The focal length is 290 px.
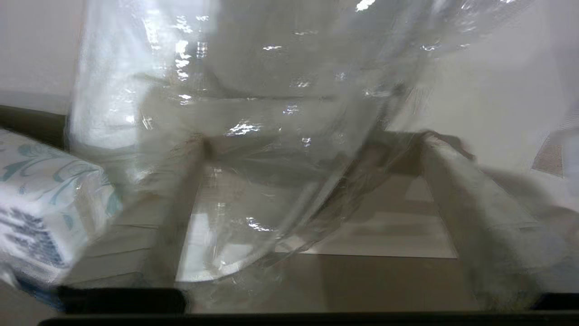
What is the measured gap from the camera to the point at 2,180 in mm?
112

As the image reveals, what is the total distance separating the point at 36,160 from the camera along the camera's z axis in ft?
0.393

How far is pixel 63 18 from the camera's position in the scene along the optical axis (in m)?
0.121

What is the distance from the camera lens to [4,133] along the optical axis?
0.445 ft

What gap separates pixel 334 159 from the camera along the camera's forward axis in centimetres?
12.8

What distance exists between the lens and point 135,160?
136mm

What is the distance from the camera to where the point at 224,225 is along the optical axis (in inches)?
5.75

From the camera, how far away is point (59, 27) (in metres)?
0.121

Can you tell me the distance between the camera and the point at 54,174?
113 mm
